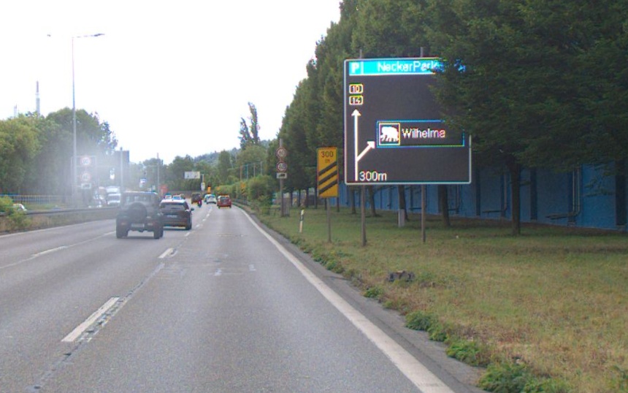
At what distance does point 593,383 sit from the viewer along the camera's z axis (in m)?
9.12

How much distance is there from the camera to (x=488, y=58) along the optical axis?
29.0m

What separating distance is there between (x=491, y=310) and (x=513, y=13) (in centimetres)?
1410

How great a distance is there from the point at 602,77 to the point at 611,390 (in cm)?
2085

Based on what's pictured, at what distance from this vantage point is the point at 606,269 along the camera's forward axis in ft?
69.1

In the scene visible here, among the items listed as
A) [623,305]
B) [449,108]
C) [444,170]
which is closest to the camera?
[623,305]

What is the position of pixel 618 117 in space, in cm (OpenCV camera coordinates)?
(680, -167, 2670)

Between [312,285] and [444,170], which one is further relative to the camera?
[444,170]

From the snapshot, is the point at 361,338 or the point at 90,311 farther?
the point at 90,311

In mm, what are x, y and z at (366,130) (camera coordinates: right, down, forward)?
(1533, -1850, 34865)

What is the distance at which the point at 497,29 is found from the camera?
2732cm

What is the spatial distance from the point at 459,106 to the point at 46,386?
2627 centimetres

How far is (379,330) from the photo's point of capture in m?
14.0

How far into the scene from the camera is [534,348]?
36.3 ft

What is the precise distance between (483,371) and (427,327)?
403cm

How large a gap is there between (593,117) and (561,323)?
1507 centimetres

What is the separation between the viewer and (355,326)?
47.0ft

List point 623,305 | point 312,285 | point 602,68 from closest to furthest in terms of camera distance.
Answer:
1. point 623,305
2. point 312,285
3. point 602,68

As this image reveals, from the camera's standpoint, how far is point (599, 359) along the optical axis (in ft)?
34.7

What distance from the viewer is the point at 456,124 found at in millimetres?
31143

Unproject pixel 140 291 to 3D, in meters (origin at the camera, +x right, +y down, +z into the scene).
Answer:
(-2.87, 1.50, 19.40)

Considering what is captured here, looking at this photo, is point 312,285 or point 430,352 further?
point 312,285

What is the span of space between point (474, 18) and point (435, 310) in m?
14.6
